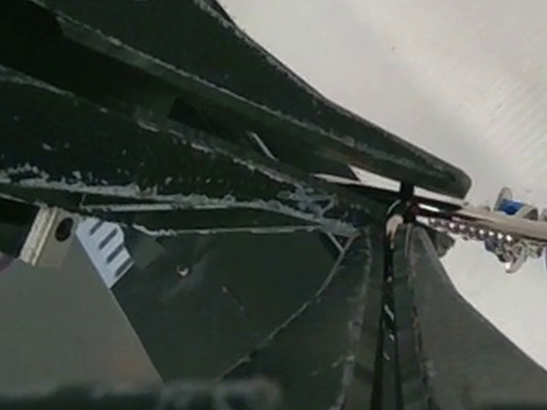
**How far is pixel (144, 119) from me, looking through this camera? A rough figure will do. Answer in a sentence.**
Pixel (144, 119) appears at a camera distance of 6 in.

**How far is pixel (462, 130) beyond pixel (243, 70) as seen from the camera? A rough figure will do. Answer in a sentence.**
Along the optical axis, pixel (462, 130) is offset behind pixel (243, 70) by 10 in.

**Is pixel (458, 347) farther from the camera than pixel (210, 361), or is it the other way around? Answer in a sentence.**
Depth comparison of pixel (458, 347) and pixel (210, 361): the farther is pixel (210, 361).

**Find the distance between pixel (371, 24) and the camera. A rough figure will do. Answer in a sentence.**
From where the picture was taken, pixel (371, 24) is about 17 in away.

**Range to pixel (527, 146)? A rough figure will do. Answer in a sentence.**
The camera is separated from pixel (527, 146) by 15 in.

